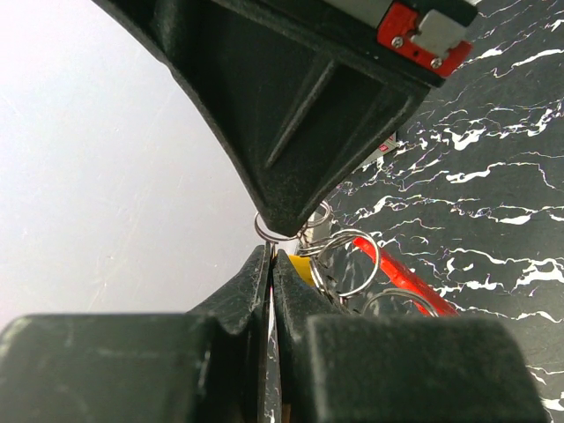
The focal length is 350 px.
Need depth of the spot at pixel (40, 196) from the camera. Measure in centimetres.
49.2

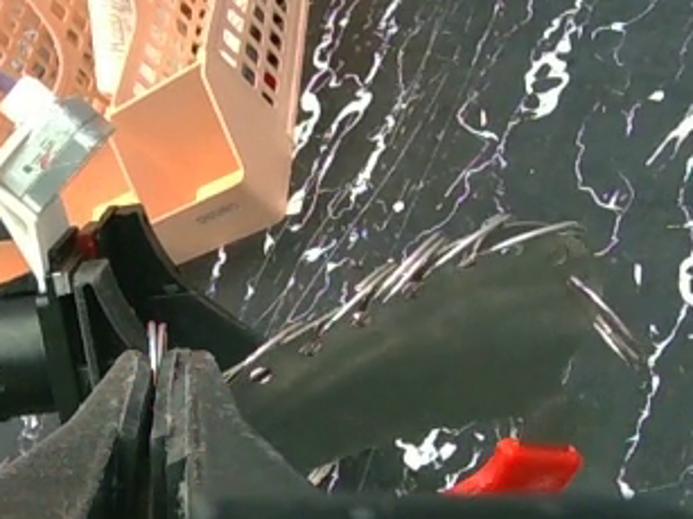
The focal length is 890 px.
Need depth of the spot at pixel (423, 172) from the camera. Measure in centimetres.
49.5

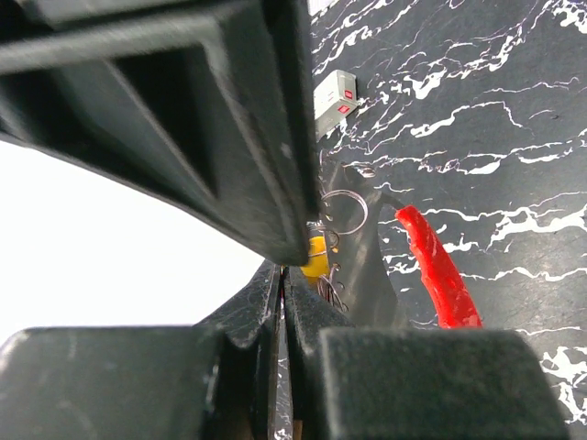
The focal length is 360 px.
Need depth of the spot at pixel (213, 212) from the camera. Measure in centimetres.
10.6

